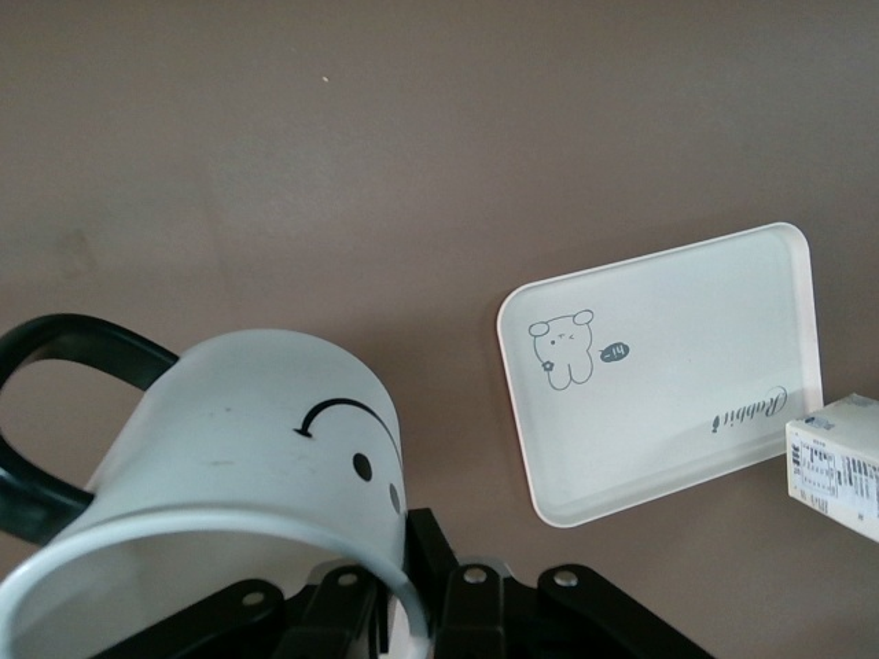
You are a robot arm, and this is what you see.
Judging by the image, how wide do you think the tray is? 22.0 centimeters.
The milk at x=841, y=463 and the tray at x=658, y=378: distance? 15.4 centimeters.
Which one is deeper in the image, the cup or the tray? The tray.
